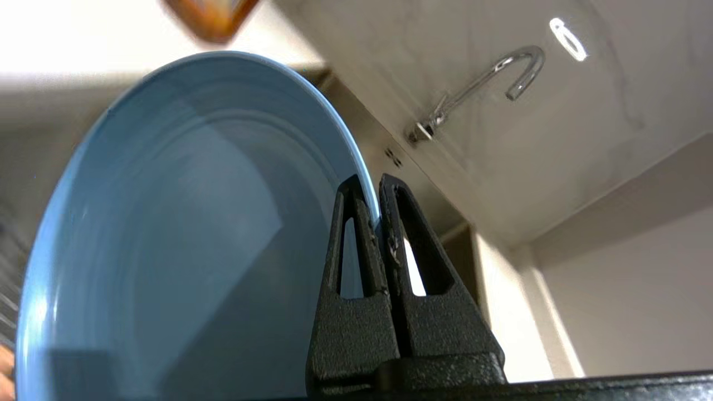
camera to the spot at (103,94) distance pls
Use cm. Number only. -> 31.1
